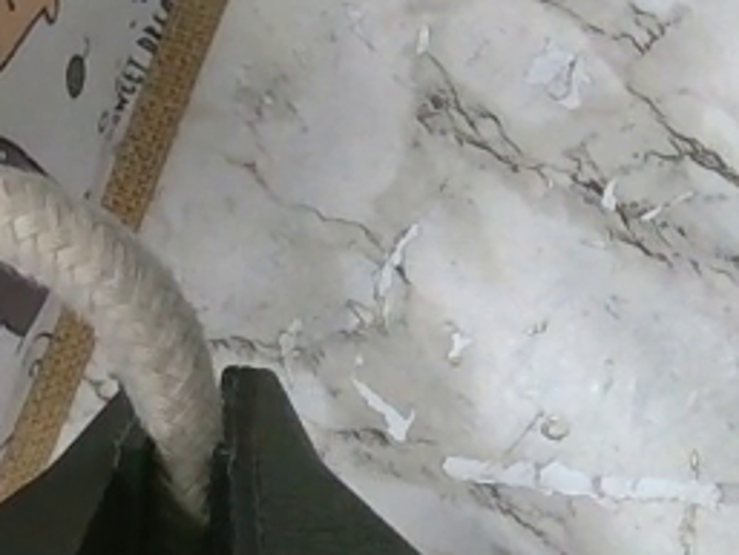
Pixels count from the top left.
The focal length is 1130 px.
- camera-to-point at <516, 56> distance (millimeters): 256
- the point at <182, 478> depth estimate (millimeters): 115
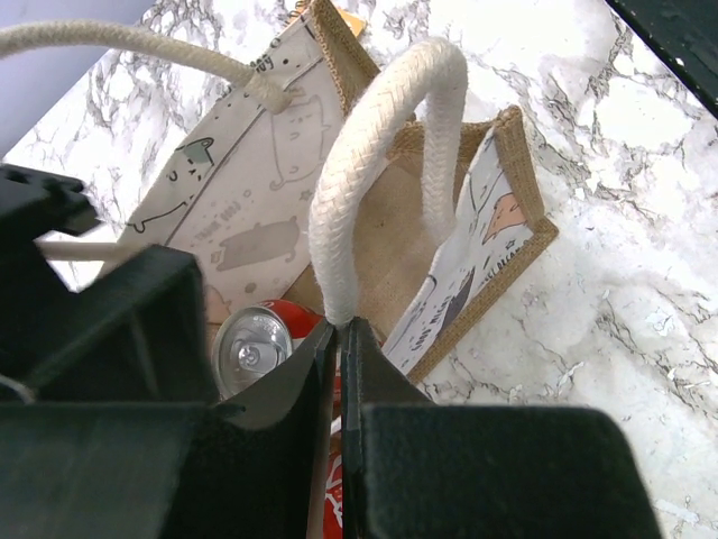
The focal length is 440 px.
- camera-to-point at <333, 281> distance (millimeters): 115
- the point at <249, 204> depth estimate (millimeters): 275
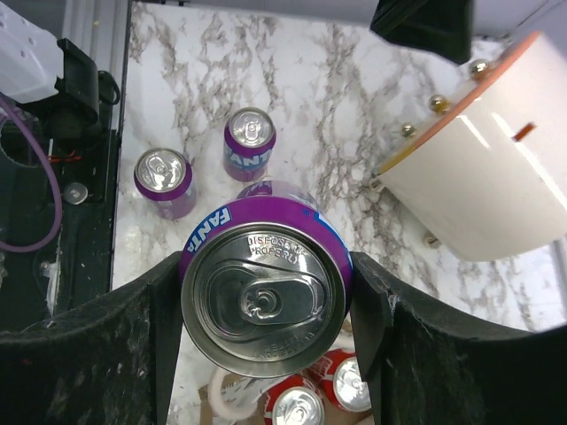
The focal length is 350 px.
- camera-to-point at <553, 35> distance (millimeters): 648
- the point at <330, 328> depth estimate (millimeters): 119
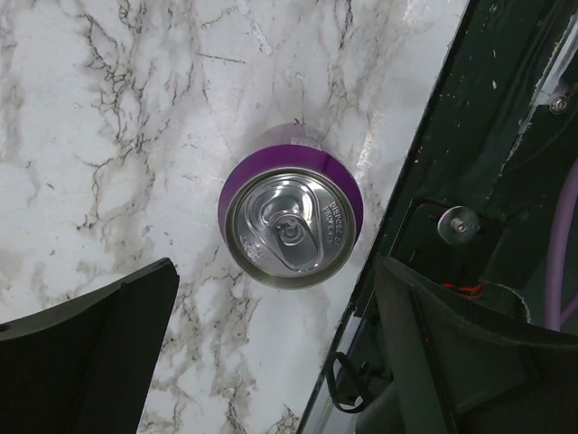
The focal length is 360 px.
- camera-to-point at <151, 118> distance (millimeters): 240
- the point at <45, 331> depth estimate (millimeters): 74
